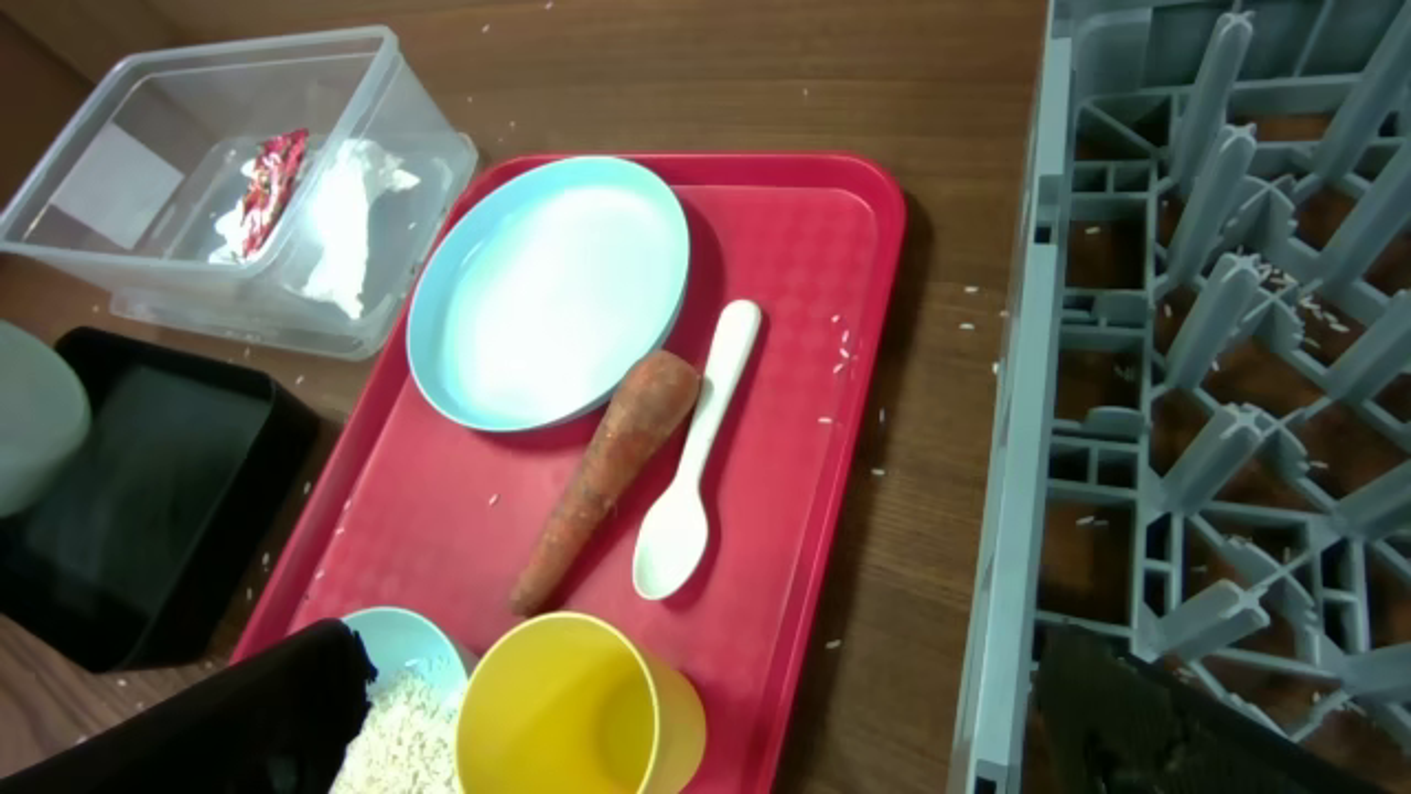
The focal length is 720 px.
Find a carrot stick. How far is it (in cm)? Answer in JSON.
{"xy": [658, 389], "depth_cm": 34.1}
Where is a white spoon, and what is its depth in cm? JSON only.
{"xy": [673, 537], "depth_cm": 33.1}
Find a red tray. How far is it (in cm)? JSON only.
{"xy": [404, 541], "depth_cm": 39.4}
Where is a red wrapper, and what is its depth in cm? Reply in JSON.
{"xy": [281, 151], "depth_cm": 53.0}
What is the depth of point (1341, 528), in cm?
24.4
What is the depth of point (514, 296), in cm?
44.1
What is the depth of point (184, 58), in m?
0.529
